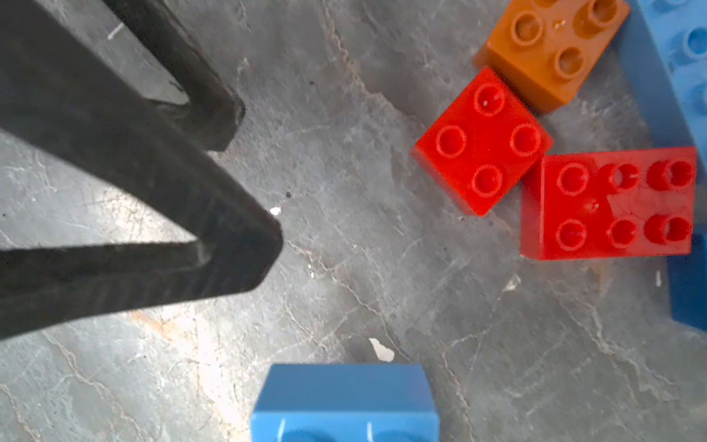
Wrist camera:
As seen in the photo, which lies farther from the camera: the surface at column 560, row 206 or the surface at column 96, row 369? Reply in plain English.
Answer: The farther one is the surface at column 96, row 369.
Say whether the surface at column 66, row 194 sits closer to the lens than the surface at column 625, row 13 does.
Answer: No.
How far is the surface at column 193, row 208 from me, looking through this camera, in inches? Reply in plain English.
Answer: Looks like 2.9 inches.
